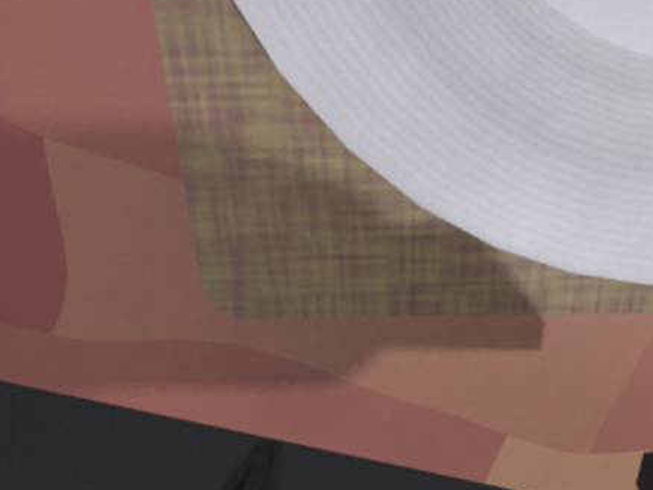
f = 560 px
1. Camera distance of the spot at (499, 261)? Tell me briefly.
Seen from the camera, the spot at (499, 261) lies at a depth of 14.0 cm.
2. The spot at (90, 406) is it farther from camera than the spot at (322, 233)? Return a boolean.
true
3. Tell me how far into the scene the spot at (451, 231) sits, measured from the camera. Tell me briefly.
Seen from the camera, the spot at (451, 231) lies at a depth of 13.9 cm.
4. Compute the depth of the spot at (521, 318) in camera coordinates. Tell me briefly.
Along the camera's viewing axis, the spot at (521, 318) is 14.9 cm out.
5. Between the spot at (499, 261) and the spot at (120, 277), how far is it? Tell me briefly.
The spot at (499, 261) lies at a distance from the spot at (120, 277) of about 10.0 cm.
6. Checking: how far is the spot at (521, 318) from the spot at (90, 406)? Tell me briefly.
A string stretched from the spot at (521, 318) to the spot at (90, 406) would measure 118.0 cm.
